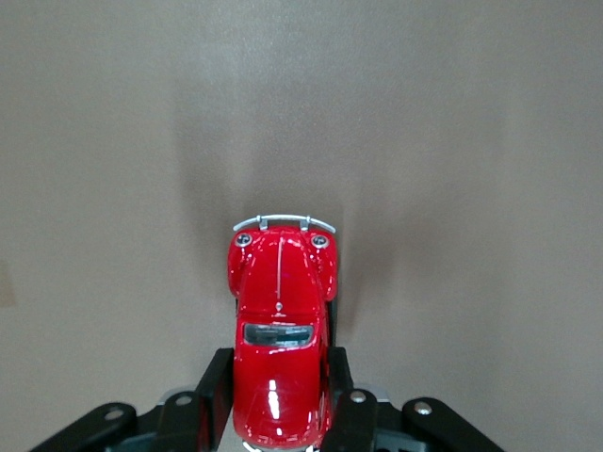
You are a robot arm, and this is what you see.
Along the viewing direction, how far away is the spot at pixel (465,248)? Reply in plain English. -> Its depth is about 16.3 cm.
is the camera less than 6 cm away from the red beetle toy
Answer 'N/A' if you can't see it. -> nope
